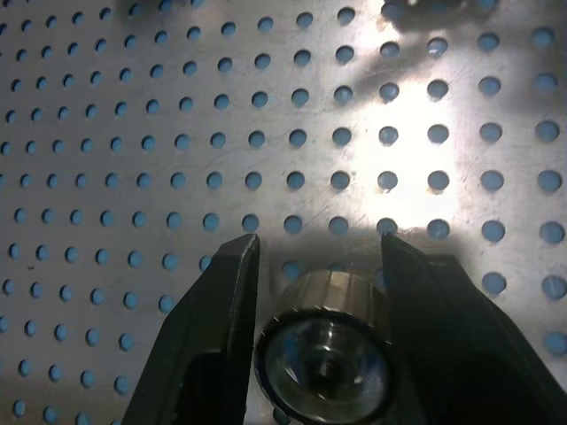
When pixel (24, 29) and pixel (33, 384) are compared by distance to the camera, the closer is pixel (33, 384).
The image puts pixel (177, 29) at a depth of 6 inches.
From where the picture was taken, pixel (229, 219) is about 5 inches away.
